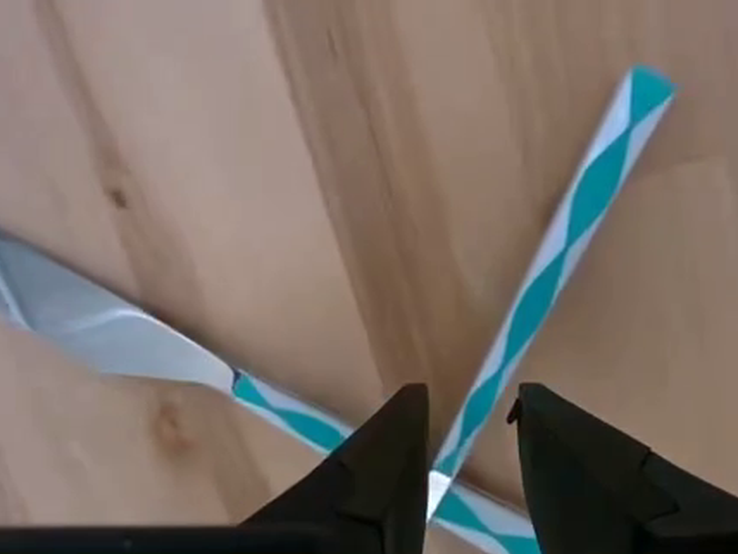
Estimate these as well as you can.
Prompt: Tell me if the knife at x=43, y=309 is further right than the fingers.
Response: No.

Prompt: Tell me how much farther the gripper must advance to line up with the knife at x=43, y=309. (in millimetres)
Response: Counting only the direction the gripper points, the knife at x=43, y=309 is ahead of the jaw tips by 25 millimetres.

